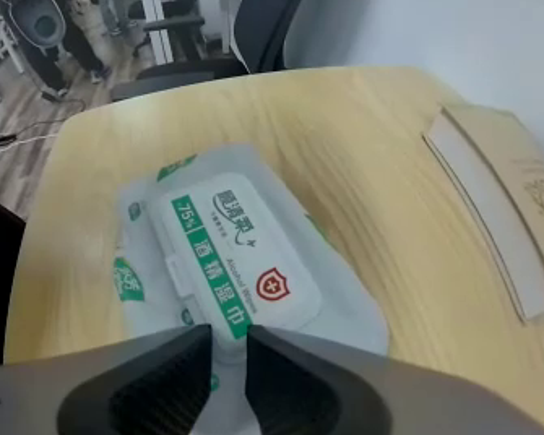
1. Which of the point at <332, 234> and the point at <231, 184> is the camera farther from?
the point at <332, 234>
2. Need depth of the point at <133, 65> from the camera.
164.9 cm
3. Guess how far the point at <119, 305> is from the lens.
15.0 cm
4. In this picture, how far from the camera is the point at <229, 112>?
26.9 cm
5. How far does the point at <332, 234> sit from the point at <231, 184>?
8.9 cm
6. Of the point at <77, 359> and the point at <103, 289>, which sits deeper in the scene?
the point at <103, 289>
